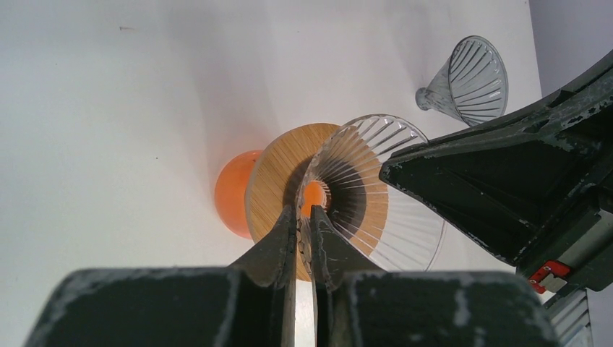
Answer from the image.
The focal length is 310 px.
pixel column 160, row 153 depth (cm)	27.9
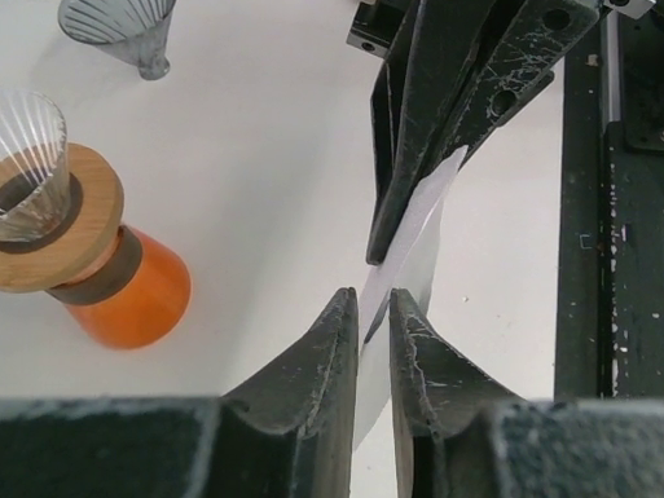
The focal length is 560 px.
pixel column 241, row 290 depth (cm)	46.1
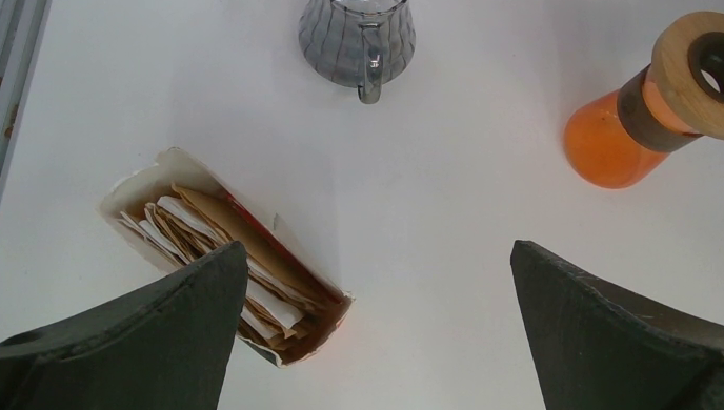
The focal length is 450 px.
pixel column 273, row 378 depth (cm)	35.5
